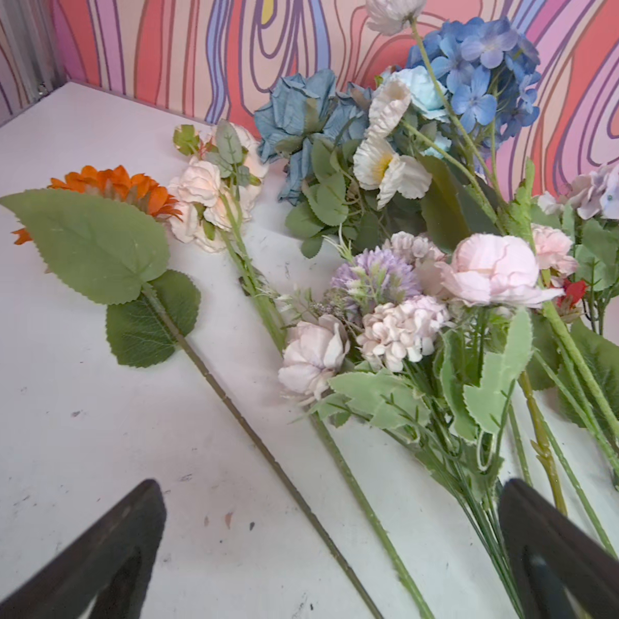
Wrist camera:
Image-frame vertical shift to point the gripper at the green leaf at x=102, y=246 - Up.
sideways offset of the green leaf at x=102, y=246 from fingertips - Left: 15.6 cm.
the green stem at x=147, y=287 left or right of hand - Left.
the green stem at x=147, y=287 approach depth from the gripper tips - 17.1 cm.
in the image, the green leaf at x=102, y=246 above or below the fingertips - Above.
